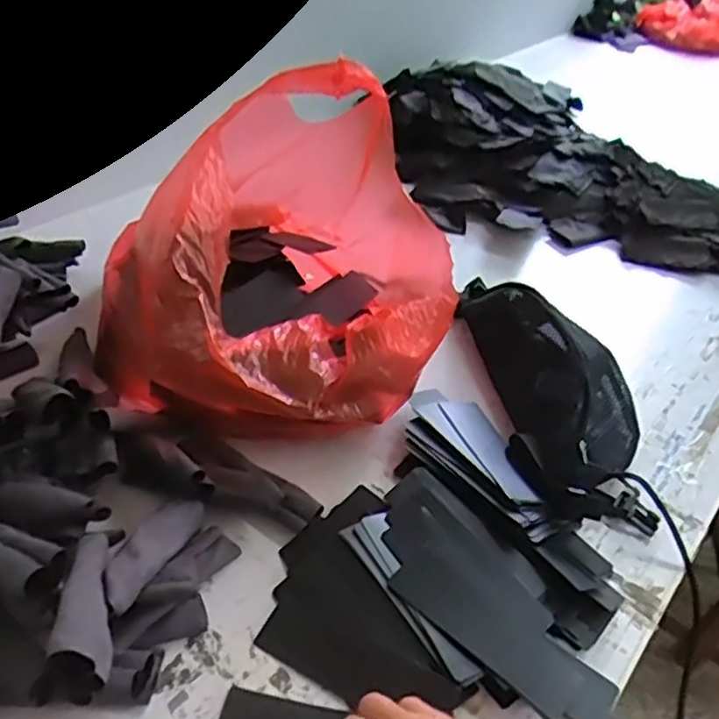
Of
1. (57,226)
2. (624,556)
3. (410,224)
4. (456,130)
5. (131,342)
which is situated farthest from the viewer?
(57,226)

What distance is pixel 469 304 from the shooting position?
0.828m

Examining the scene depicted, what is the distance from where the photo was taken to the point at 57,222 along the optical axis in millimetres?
1323

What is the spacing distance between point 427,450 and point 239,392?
0.182 meters

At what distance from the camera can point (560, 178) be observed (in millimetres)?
1070

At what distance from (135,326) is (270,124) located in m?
0.277

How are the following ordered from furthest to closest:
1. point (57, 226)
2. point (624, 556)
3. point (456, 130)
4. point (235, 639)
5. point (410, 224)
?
point (57, 226), point (456, 130), point (410, 224), point (624, 556), point (235, 639)

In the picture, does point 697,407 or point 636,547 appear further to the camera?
point 697,407

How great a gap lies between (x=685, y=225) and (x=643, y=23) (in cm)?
109.0

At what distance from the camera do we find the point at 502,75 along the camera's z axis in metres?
1.234

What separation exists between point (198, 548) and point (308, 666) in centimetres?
12.7

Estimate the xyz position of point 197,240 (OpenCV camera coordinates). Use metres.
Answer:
(-0.149, -0.110, 0.650)

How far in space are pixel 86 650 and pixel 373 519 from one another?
0.262 metres

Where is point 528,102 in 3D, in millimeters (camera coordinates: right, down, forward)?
(297, -453, 1240)

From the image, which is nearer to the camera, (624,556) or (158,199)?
(624,556)

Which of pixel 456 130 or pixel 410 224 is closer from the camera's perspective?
pixel 410 224

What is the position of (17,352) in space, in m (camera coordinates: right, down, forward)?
(-0.352, -0.007, 0.723)

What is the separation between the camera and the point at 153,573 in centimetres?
49.5

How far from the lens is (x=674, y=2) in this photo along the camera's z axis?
1826mm

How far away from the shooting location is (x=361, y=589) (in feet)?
1.782

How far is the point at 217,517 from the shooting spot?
1.949 feet

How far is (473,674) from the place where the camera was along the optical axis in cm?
50.1

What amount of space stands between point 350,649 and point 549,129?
988 millimetres
